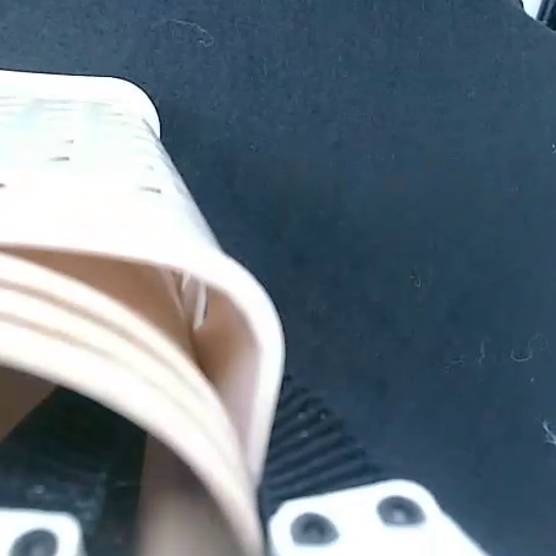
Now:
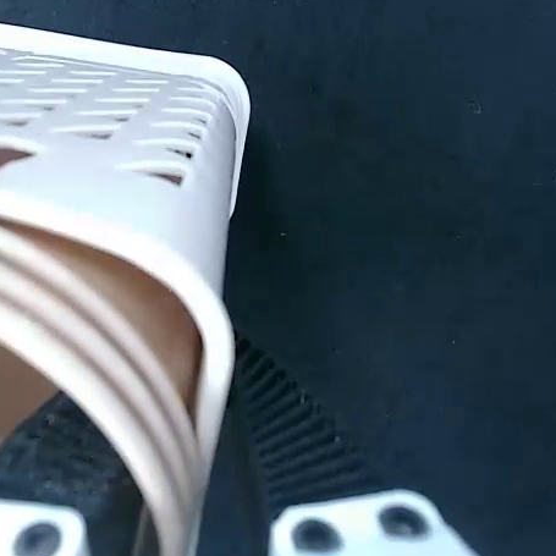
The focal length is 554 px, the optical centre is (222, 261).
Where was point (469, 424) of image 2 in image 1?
out of view
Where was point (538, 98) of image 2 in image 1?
[470, 295]
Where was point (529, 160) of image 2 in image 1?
[454, 351]
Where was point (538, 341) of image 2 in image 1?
hidden
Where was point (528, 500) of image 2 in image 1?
out of view
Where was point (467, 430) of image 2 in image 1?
out of view
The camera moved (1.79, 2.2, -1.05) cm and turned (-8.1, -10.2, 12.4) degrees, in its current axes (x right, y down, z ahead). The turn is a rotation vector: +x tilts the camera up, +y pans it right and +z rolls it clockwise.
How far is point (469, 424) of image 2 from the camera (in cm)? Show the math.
In image 1: out of view, so can't triangulate
Depth ≈ 24.7 cm
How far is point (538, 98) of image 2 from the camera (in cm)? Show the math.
In image 1: (470, 295)
Lens distortion: small
Without the rotation = (470, 295) rotated by (8.1, 10.2, -12.4) degrees = (595, 144)
Parallax in x = 595 − 538 = 57 px
Pixels from centre = 595 − 222 = 373 px
Depth = (focal length × move right − pixels from centre × move ahead) / parallax = (554 × 1.79 − 373 × (-1.05)) / 57 = (991.66 − (-391.65)) / 57 = 1383.31 / 57 = 24.3 cm
